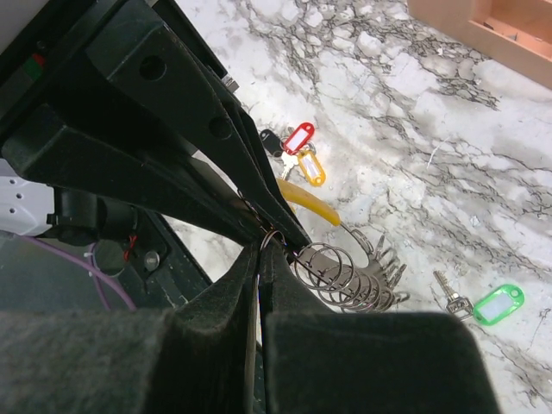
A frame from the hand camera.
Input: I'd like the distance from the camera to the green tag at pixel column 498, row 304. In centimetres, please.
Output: 32 cm
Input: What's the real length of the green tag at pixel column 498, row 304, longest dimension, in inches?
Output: 2 in
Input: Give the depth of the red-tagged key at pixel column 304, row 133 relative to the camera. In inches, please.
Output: 17 in
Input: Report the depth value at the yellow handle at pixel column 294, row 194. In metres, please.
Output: 0.22 m
